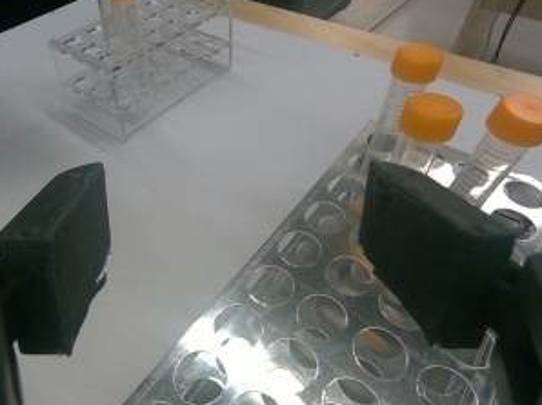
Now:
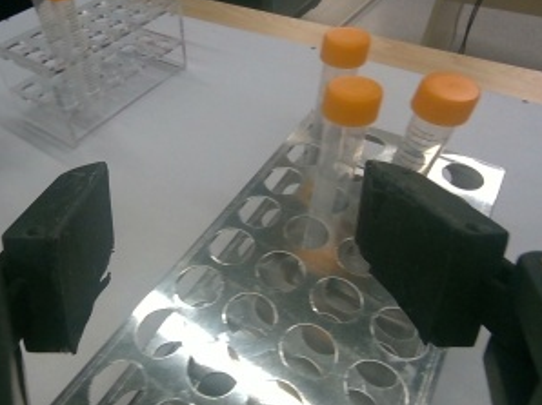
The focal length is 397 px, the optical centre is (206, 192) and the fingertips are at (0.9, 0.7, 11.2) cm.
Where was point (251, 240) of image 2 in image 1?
[318, 244]
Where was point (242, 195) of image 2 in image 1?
[307, 200]
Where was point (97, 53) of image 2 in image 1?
[151, 52]
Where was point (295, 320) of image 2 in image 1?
[365, 324]
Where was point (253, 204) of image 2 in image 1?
[319, 209]
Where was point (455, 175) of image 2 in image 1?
[518, 193]
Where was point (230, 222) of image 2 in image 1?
[295, 226]
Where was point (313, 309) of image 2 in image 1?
[383, 314]
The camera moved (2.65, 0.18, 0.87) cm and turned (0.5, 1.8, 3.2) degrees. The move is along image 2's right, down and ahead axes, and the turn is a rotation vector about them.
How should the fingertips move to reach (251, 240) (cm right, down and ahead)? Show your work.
Match in image 1: (318, 244)
Lens distortion: small
Corrected for the turn = (318, 244) rotated by (-0.5, -1.8, -3.2) degrees = (308, 241)
Shift in x = 308 - 251 = 57 px
Pixels from centre = 308 - 206 = 102 px
Depth = (focal length * move right - pixels from centre * move ahead) / shift = (397 * 2.65 - 102 * 0.87) / 57 = (1052.05 - 88.74) / 57 = 963.31 / 57 = 16.9 cm
Right of the camera = (x - centre x) * depth / focal length = (251 - 206) * 16.9 / 397 = 1.9 cm
Down from the camera = (y - centre y) * depth / focal length = (240 - 192) * 16.9 / 397 = 2.0 cm
Offset = (right, down, depth) - fingertips = (1.9, 2.0, 16.9) - (0.9, 0.7, 11.2) = (1.0, 1.3, 5.7) cm
Between the fingers? no
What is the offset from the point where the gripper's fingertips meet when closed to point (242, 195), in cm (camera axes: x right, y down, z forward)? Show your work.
Match in image 1: (307, 200)
Lens distortion: small
Corrected for the turn = (307, 200) rotated by (-0.5, -1.8, -3.2) degrees = (294, 198)
Shift in x = 294 - 242 = 52 px
Pixels from centre = 294 - 206 = 88 px
Depth = (focal length * move right - pixels from centre * move ahead) / shift = (397 * 2.65 - 88 * 0.87) / 52 = (1052.05 - 76.56) / 52 = 975.49 / 52 = 18.8 cm
Right of the camera = (x - centre x) * depth / focal length = (242 - 206) * 18.8 / 397 = 1.7 cm
Down from the camera = (y - centre y) * depth / focal length = (195 - 192) * 18.8 / 397 = 0.1 cm
Offset = (right, down, depth) - fingertips = (1.7, 0.1, 18.8) - (0.9, 0.7, 11.2) = (0.8, -0.6, 7.6) cm
Between the fingers? no
